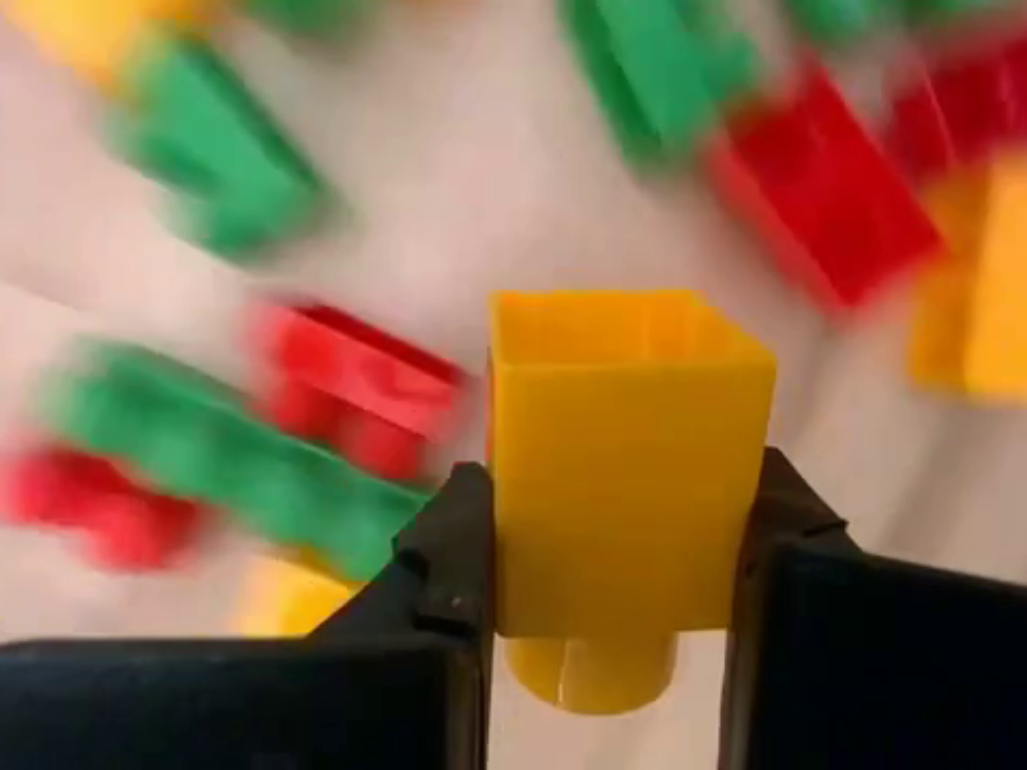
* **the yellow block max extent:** 6.4 cm.
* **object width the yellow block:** 3.2 cm.
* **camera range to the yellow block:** 8.3 cm.
